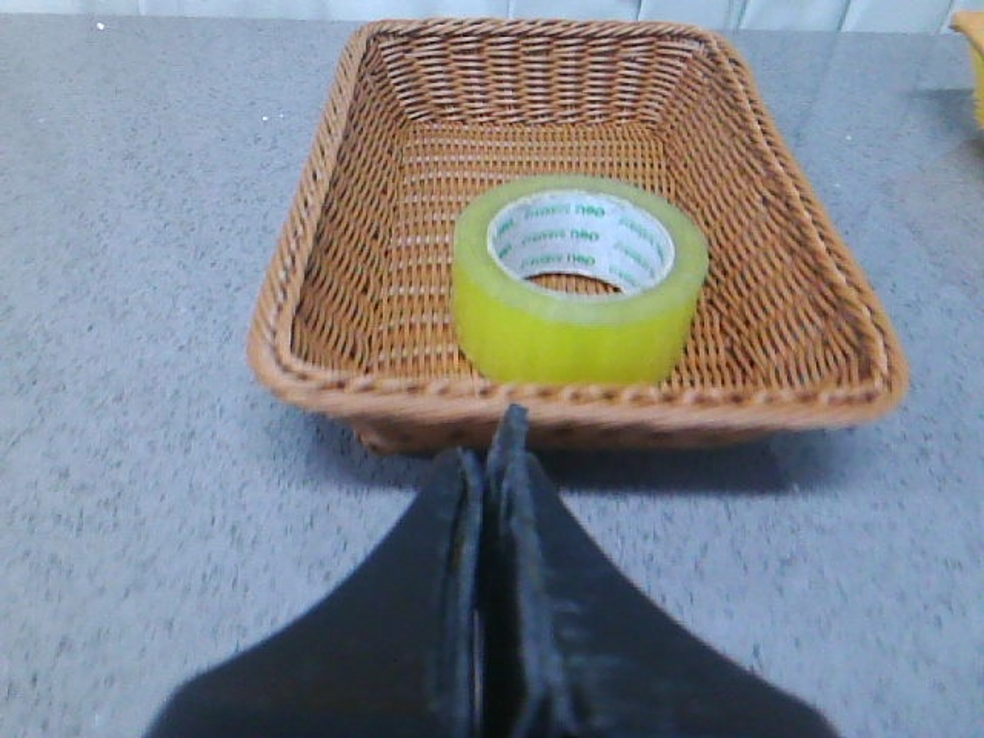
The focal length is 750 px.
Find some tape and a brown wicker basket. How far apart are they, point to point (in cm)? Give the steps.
Tape: at (609, 231), depth ~ 36.2 cm
Brown wicker basket: at (446, 108), depth ~ 51.0 cm
Difference in the image plane ~ 13.5 cm
Depth difference = 51.0 - 36.2 = 14.8 cm
Straight-line distance = sqrt(difference in the image plane**2 + depth difference**2) = sqrt(13.5**2 + 14.8**2) = 20.0 cm
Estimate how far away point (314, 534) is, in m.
0.289
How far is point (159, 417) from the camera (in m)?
0.328
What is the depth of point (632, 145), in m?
0.496
